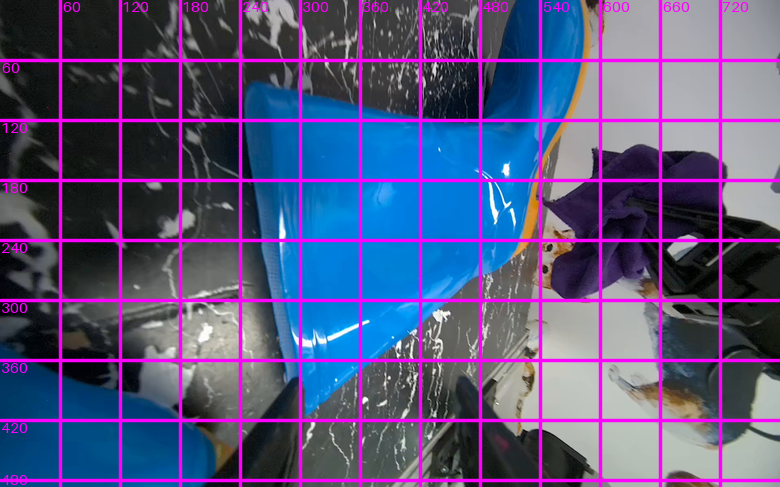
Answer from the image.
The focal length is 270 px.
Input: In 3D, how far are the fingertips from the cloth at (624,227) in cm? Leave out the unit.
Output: 26.2
